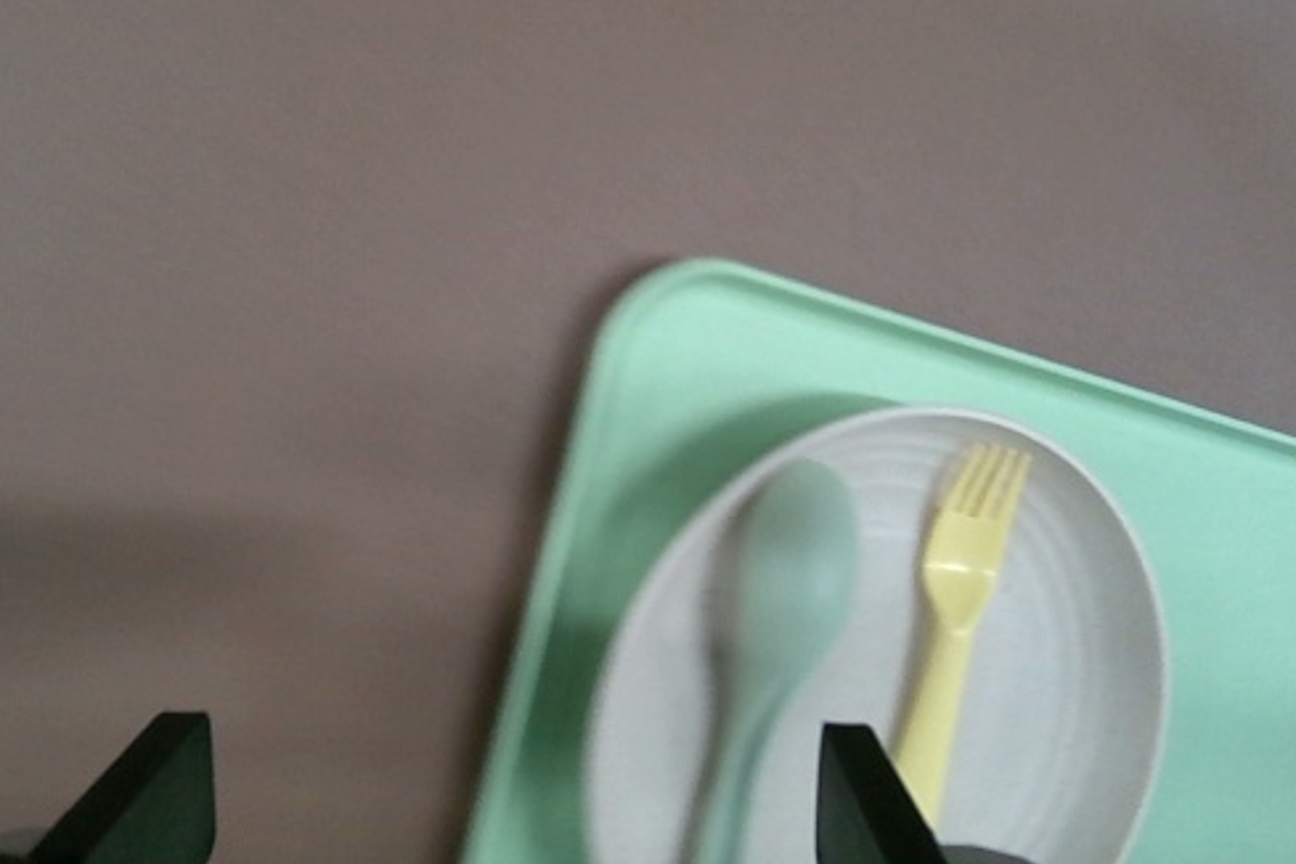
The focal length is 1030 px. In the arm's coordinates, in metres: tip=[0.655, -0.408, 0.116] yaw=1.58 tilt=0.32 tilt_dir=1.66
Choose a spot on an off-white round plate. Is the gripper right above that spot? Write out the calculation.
Off-white round plate: at (1064, 711)
Where the gripper would land: (404, 600)
Error right in the picture ≈ 0.213 m
Error up in the picture ≈ -0.058 m
Picture right, in the arm's axes = (cos(yaw), sin(yaw)) = (cos(1.58), sin(1.58)) = (-0.009, 1.000)
Picture up, in the arm's axes = (-sin(yaw), cos(yaw)) = (-1.000, -0.009)
Move = error right × picture right + error up × picture up = 0.213 × (-0.009, 1.000) + (-0.058) × (-1.000, -0.009) = (0.056, 0.214) m
Goal = tip + move = (0.655, -0.408) + (0.056, 0.214) = (0.711, -0.194) m
Length of the move = √(0.056² + 0.214²) = 0.221 m
Lined up (within 0.02 m)? 0.221 ≥ 0.02, so no
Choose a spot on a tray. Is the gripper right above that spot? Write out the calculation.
Tray: at (1281, 539)
Where the gripper would land: (404, 600)
Error right in the picture ≈ 0.319 m
Error up in the picture ≈ -0.011 m, after correcting for the viewing angle (in raw pixels, the point is above the landing spot)
Picture right, in the arm's axes = (cos(yaw), sin(yaw)) = (cos(1.58), sin(1.58)) = (-0.009, 1.000)
Picture up, in the arm's axes = (-sin(yaw), cos(yaw)) = (-1.000, -0.009)
Move = error right × picture right + error up × picture up = 0.319 × (-0.009, 1.000) + (-0.011) × (-1.000, -0.009) = (0.008, 0.319) m
Goal = tip + move = (0.655, -0.408) + (0.008, 0.319) = (0.663, -0.089) m
Length of the move = √(0.008² + 0.319²) = 0.319 m
Lined up (within 0.02 m)? 0.319 ≥ 0.02, so no
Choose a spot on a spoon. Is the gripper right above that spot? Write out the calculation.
Spoon: at (788, 610)
Where the gripper would land: (404, 600)
Error right in the picture ≈ 0.103 m
Error up in the picture ≈ -0.009 m
Picture right, in the arm's axes = (cos(yaw), sin(yaw)) = (cos(1.58), sin(1.58)) = (-0.009, 1.000)
Picture up, in the arm's axes = (-sin(yaw), cos(yaw)) = (-1.000, -0.009)
Move = error right × picture right + error up × picture up = 0.103 × (-0.009, 1.000) + (-0.009) × (-1.000, -0.009) = (0.008, 0.103) m
Goal = tip + move = (0.655, -0.408) + (0.008, 0.103) = (0.663, -0.305) m
Length of the move = √(0.008² + 0.103²) = 0.103 m
Lined up (within 0.02 m)? 0.103 ≥ 0.02, so no
